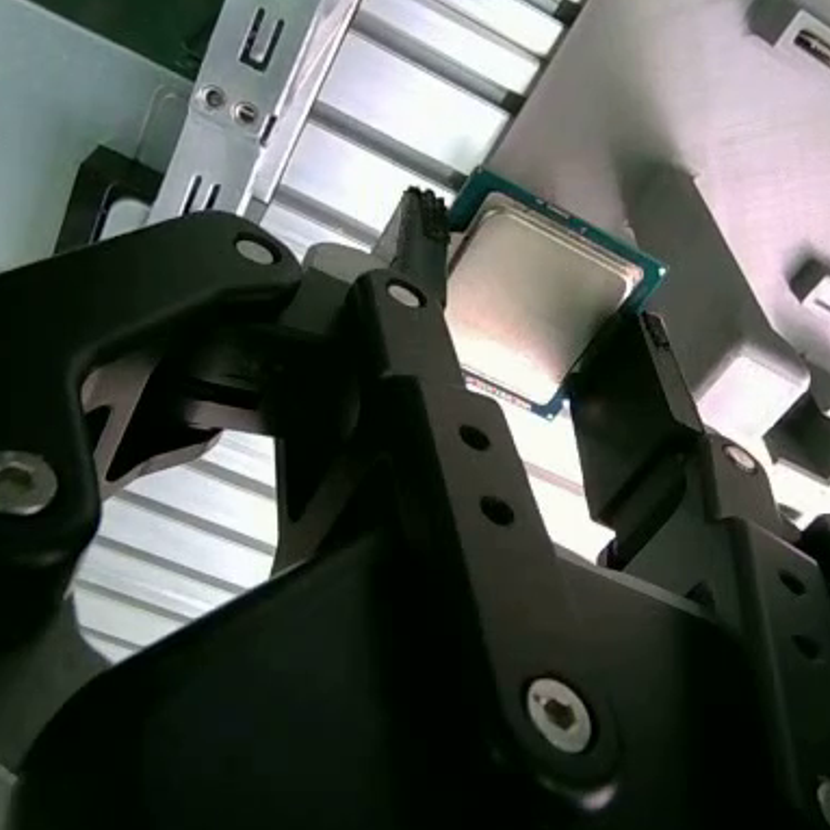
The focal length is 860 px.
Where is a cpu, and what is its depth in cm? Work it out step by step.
Pixel: (547, 321)
Opposite edges: (484, 380), (571, 217)
Apparent span = sqrt((571 - 484)^2 + (380 - 217)^2) = 185 px
True span ≈ 3.2 cm
Distance = focal length * true span / apparent span = 860 * 3.2 / 185 = 14.9 cm
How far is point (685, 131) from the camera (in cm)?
33.9
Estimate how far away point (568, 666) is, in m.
0.069
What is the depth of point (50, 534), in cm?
6.5
